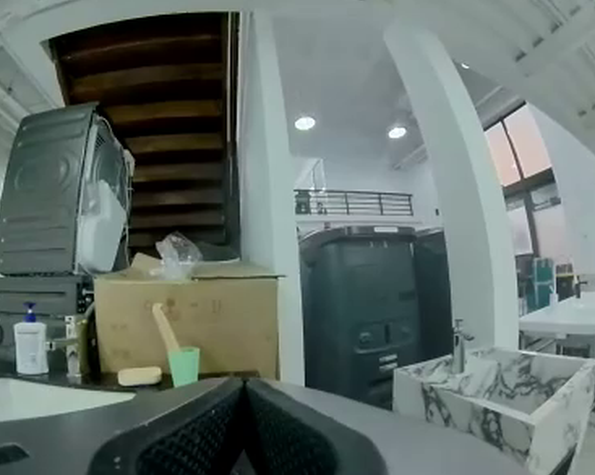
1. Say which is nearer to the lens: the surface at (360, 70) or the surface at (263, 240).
The surface at (263, 240)
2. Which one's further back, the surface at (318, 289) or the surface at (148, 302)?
The surface at (318, 289)
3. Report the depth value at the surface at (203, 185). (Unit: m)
About 2.24 m
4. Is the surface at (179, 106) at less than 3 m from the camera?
Yes
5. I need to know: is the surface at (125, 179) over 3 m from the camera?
No
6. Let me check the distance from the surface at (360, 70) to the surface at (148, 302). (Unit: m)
About 4.54 m
